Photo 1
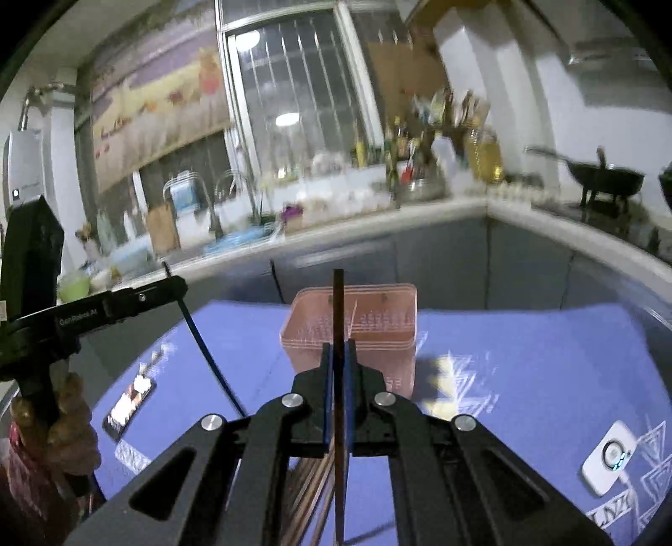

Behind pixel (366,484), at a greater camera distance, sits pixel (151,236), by 0.95 m.
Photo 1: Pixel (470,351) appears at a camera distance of 0.35 m.
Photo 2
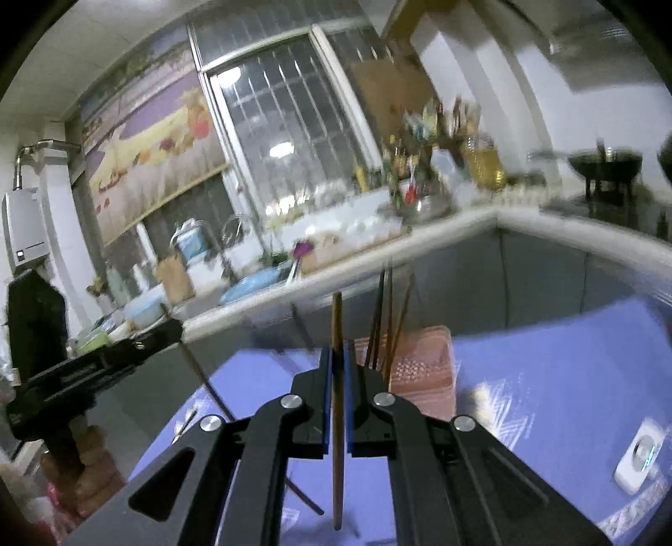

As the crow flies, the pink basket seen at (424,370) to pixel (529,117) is 1.17 m.
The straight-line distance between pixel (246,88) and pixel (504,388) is 1.81 m.
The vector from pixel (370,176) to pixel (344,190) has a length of 0.15 m.
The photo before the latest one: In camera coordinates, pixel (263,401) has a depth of 0.35 m.
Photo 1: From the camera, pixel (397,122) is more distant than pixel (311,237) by 0.37 m.
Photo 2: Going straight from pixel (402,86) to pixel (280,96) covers 0.71 m.
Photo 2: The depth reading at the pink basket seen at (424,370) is 0.31 m.
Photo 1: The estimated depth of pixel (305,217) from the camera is 0.96 m.
